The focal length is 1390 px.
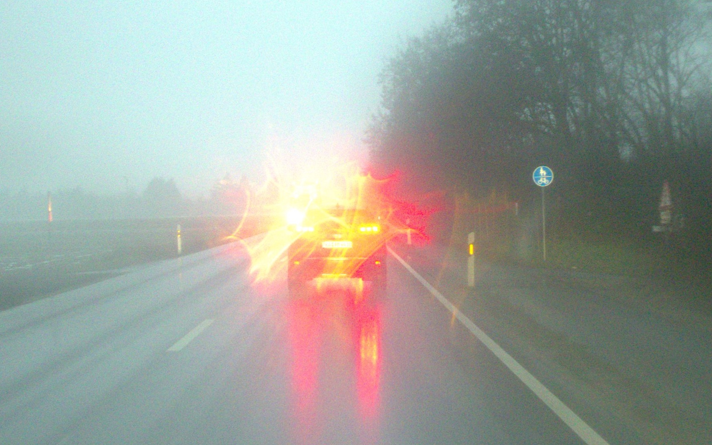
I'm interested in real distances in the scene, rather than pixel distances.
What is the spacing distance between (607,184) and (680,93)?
4.31m

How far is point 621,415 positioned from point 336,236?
1288 cm

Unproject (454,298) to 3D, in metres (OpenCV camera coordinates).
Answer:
(1.65, 1.26, 23.25)

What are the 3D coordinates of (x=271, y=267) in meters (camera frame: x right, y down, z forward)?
(-1.42, 0.75, 23.34)

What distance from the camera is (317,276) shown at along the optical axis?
77.0 ft

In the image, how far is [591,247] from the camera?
43.7 metres

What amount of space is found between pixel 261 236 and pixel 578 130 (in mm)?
27788

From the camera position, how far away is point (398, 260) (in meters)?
23.4

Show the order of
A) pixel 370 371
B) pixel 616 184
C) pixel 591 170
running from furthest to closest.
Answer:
pixel 616 184, pixel 591 170, pixel 370 371

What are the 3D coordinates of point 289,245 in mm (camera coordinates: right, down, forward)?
(-1132, 394, 23520)

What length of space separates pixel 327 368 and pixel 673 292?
8472mm

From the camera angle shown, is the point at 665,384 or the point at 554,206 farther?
the point at 554,206

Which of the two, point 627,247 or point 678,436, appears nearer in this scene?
point 678,436

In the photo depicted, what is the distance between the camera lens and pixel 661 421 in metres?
10.4

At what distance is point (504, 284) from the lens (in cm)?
2699

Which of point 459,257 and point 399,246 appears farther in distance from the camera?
point 459,257

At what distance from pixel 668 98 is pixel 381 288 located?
83.8 feet

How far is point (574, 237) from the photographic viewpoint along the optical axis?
41246mm

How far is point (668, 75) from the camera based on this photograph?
1861 inches

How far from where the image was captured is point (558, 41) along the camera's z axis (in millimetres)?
48600

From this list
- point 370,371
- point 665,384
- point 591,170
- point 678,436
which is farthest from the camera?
point 591,170

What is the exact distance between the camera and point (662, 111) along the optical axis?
45.4m

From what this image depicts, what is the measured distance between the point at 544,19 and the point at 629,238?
8885 millimetres
